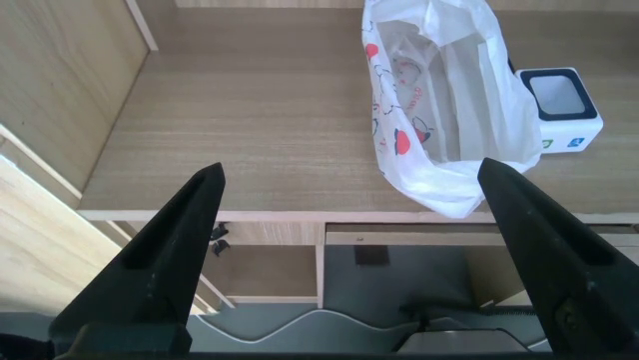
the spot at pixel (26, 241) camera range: 50 centimetres
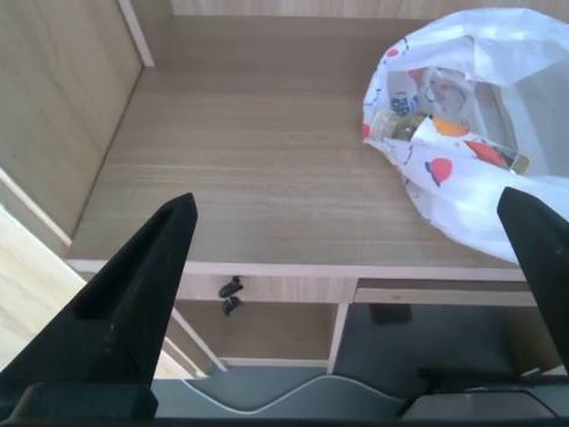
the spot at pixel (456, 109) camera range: 52 centimetres
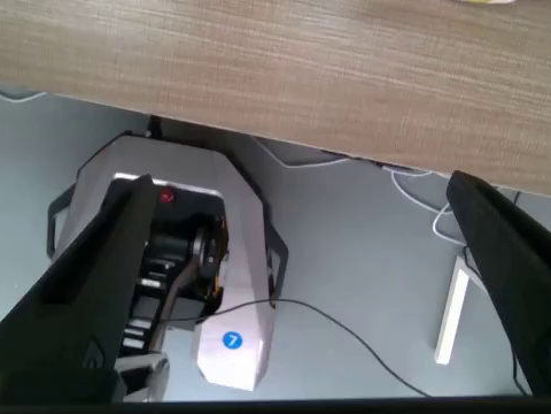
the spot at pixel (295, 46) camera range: 31 centimetres
